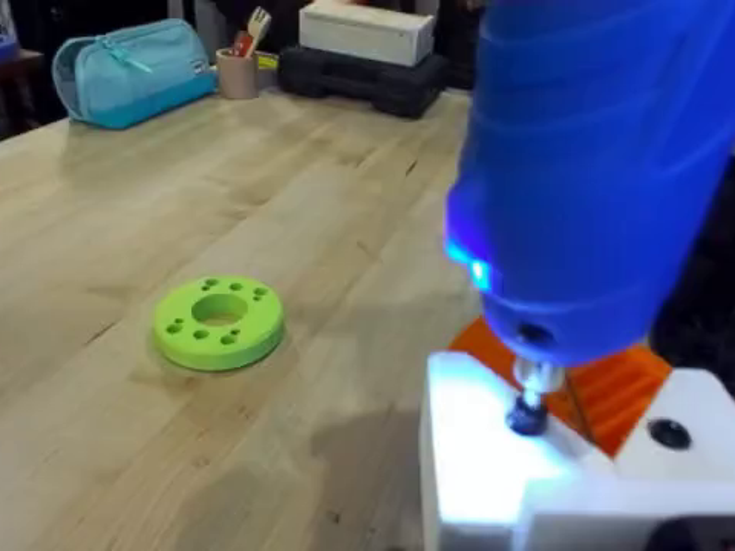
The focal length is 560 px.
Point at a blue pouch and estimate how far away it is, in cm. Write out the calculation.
Pixel: (127, 74)
Opposite edges: (125, 29), (143, 119)
Span in pixels = √((143 − 125)² + (119 − 29)²) = 92 px
Real span ≈ 11.4 cm
Depth = focal length × real span / span in pixels = 560 × 11.4 / 92 = 69.4 cm
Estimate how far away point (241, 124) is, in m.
0.745
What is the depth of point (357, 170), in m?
0.670
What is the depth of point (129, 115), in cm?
69.1
